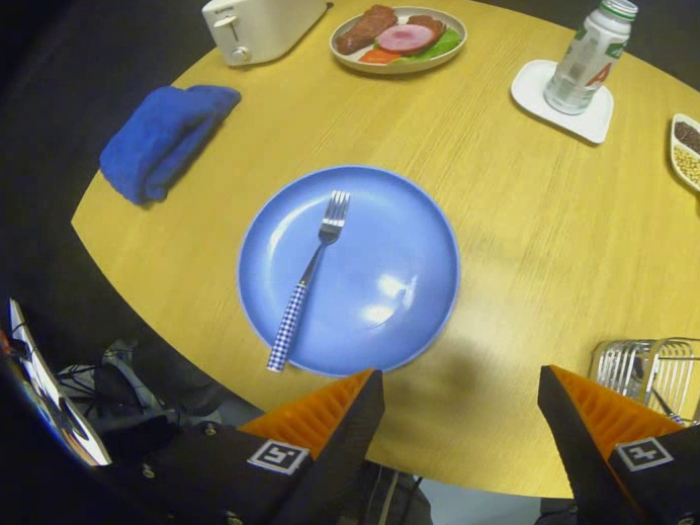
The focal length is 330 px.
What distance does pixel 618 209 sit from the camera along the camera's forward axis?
270mm

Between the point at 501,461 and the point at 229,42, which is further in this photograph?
the point at 229,42

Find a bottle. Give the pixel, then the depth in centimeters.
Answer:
[590,56], 20.7 centimeters

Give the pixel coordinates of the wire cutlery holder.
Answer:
(655,374)

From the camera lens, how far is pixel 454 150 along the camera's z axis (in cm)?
33.5

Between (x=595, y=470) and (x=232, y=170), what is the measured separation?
0.45 m

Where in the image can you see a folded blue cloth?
(165,137)

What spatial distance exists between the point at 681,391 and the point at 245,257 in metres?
0.49

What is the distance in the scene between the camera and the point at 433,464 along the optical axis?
0.26 m

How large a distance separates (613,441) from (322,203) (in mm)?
318

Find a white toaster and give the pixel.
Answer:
(264, 12)

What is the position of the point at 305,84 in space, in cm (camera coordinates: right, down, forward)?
(-8.7, -28.7, 41.9)

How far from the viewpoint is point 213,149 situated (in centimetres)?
41.5

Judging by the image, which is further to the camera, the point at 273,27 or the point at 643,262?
the point at 273,27

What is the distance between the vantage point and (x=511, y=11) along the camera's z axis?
41.1 cm

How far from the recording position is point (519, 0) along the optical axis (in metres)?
0.38

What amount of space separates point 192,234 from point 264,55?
0.34m

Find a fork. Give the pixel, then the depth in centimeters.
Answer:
[295,308], 28.5 centimeters

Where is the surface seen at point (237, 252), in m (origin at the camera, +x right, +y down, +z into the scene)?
(-0.128, -0.011, 0.357)

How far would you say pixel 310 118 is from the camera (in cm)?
39.3

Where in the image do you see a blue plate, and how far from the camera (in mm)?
(377,293), 302 mm

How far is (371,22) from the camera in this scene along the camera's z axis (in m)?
0.40

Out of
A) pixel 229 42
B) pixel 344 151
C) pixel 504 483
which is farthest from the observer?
pixel 229 42
